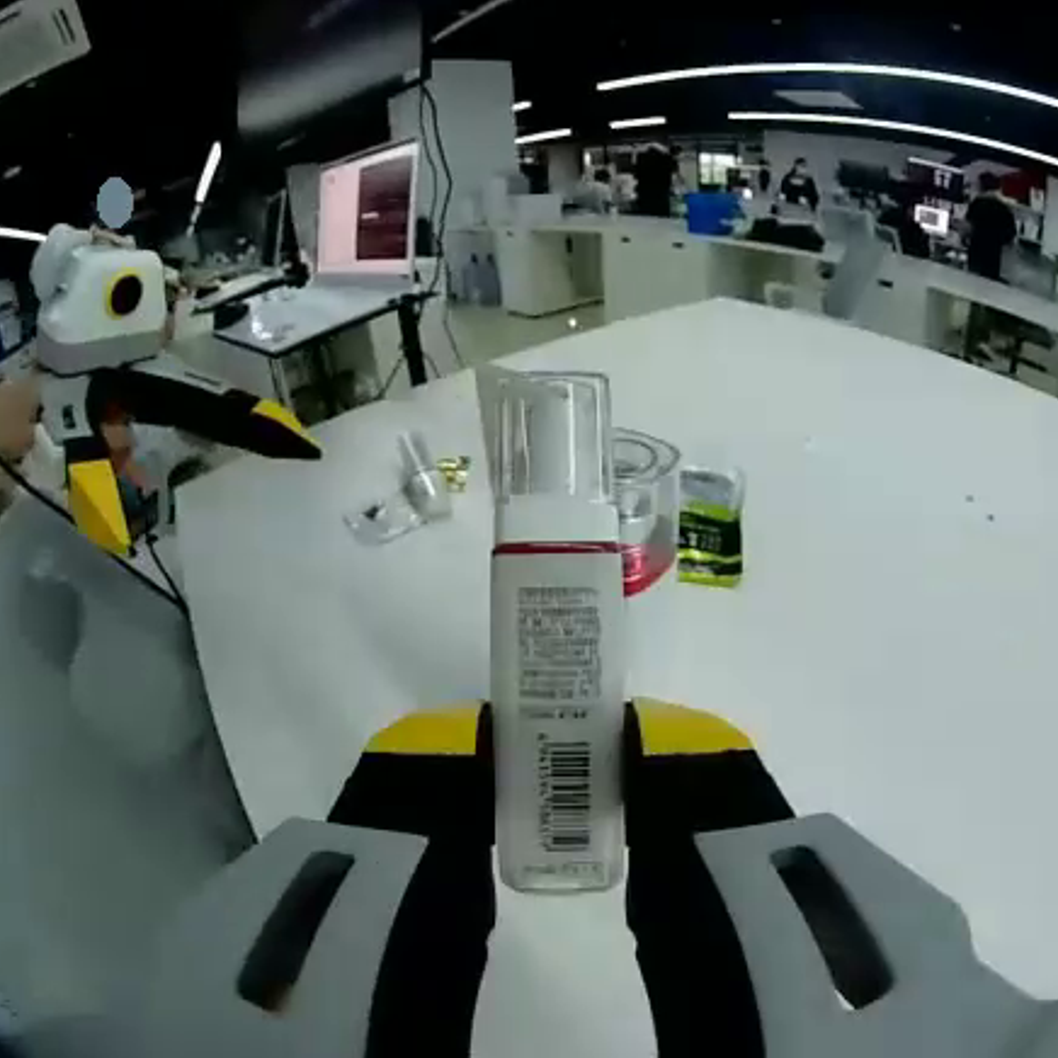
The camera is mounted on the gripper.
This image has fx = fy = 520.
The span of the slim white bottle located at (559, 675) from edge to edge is 2.6 centimeters.
